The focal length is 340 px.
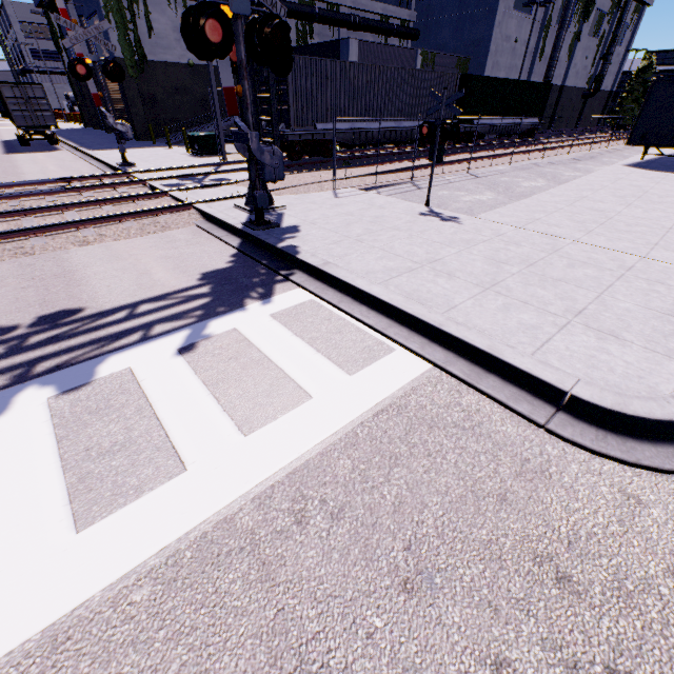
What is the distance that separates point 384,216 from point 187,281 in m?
5.36

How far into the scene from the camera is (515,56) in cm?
3541

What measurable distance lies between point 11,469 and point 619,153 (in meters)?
36.1

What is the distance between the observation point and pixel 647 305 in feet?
16.5

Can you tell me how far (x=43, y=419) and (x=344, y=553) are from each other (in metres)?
3.30

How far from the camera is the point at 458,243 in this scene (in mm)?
7242

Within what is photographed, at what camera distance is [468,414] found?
3.57 m

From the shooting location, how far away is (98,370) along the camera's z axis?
13.4 ft

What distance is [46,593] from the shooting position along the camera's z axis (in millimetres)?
2229

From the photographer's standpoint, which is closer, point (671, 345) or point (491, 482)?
point (491, 482)

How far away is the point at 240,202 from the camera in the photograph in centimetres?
960

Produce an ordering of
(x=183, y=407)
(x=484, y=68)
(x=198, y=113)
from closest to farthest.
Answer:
(x=183, y=407)
(x=198, y=113)
(x=484, y=68)

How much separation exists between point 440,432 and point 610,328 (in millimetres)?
3065

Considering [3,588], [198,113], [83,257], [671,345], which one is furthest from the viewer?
[198,113]

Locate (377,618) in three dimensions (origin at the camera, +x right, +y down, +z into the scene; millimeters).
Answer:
(258, 1789, 2141)

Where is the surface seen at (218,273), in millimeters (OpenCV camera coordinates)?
(-2276, -1224, 6473)

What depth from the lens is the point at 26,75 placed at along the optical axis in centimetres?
6088

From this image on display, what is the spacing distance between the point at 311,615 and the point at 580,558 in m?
1.96

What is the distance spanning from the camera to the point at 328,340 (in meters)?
4.66

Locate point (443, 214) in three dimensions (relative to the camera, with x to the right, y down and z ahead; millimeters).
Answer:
(2924, -3356, 9219)

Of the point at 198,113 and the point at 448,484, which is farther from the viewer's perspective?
the point at 198,113

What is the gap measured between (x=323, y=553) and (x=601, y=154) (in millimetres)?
32197

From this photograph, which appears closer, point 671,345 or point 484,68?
point 671,345
